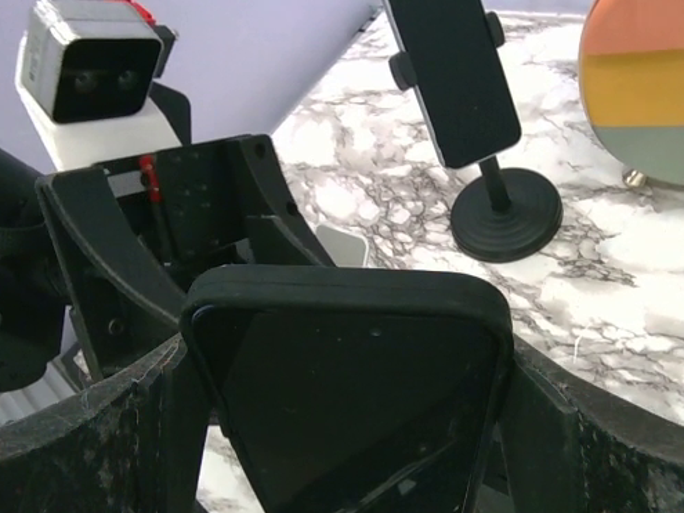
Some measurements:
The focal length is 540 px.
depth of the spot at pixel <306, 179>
72.3 cm
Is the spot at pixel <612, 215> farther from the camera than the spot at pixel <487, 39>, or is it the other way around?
The spot at pixel <612, 215>
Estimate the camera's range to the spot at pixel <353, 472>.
15.1 cm
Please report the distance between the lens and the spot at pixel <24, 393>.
71.2 cm
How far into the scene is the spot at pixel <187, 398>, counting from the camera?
12.2 cm
